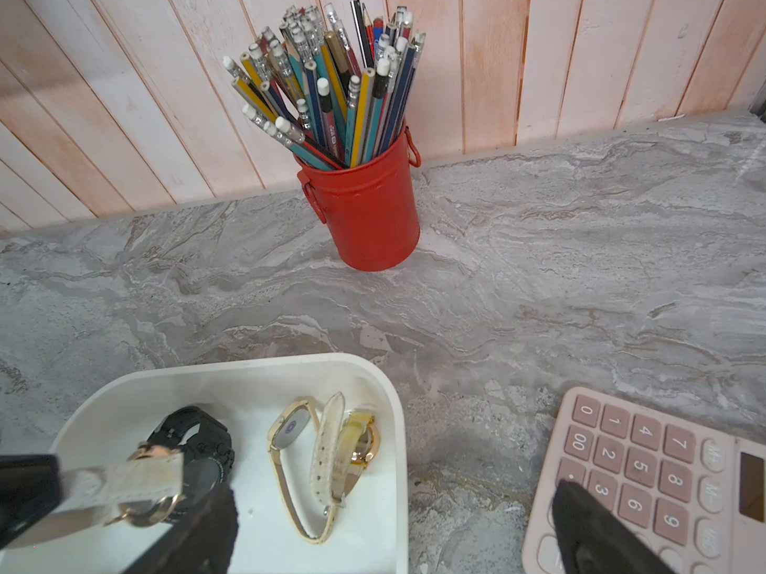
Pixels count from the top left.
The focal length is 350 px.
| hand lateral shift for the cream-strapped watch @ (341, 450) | Left: 37 mm |
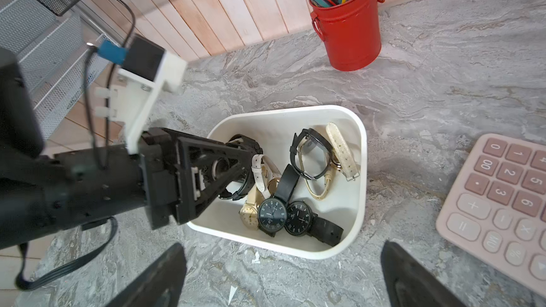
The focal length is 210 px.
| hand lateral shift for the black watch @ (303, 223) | Right: 20 mm |
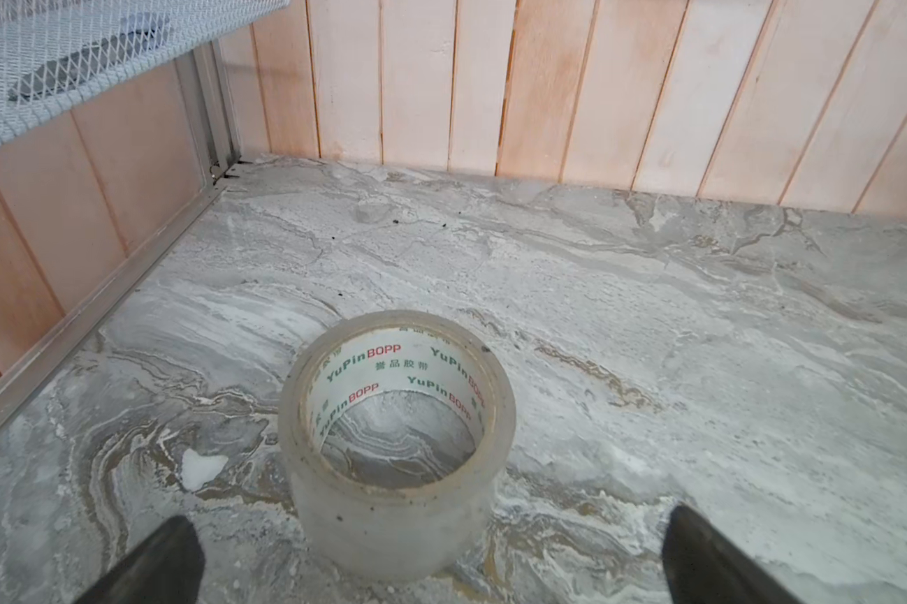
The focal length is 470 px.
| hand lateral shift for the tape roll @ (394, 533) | Left: 13 mm |
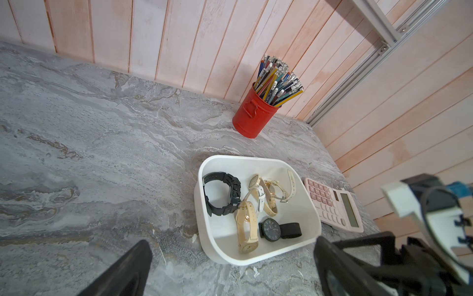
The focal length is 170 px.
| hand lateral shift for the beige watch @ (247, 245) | Right: 23 mm |
